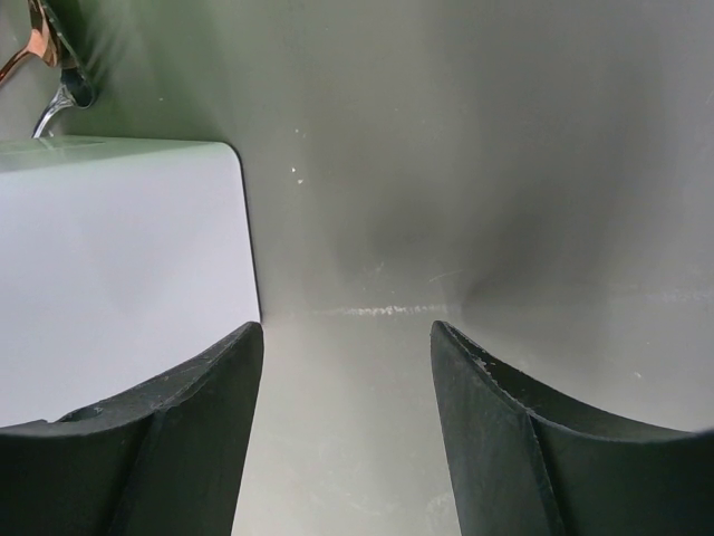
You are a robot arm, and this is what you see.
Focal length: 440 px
> Using depth, how far is the spot at (373,392) from the spot at (629,256)? A rough figure will do.
Approximately 11 centimeters.
> If you measured straight from the spot at (695,195) to the spot at (328,254) with a ruler, what would you get? A rough figure will do.
Approximately 12 centimeters.
> Give me the depth of the spot at (693,114). A rough figure will do.
Approximately 10 centimeters.
> Nearer to camera: the spot at (121,131), or the spot at (695,195)?
The spot at (695,195).
> How far does the camera sit from the spot at (629,256)? A rough figure will do.
Approximately 12 centimeters.
